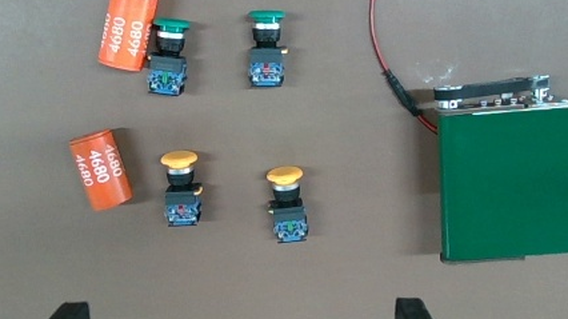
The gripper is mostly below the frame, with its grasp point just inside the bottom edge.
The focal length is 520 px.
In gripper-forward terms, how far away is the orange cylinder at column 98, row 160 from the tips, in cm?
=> 37.9 cm
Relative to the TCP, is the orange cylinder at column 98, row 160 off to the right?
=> nope
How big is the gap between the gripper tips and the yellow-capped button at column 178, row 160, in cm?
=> 40.0 cm
